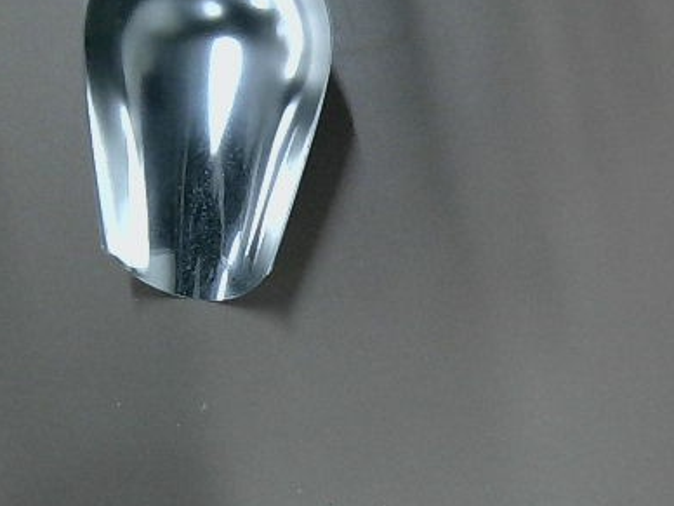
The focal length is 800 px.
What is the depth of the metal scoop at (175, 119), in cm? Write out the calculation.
Physical size: about 8.9 cm
Opposite edges: (91, 119), (317, 119)
Apparent size = 317 - 91 = 226 px
Distance = focal length * physical size / apparent size = 800 * 8.9 / 226 = 31.5 cm
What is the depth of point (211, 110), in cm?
31.8
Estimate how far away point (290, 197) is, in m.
0.32
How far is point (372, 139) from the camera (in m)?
0.35
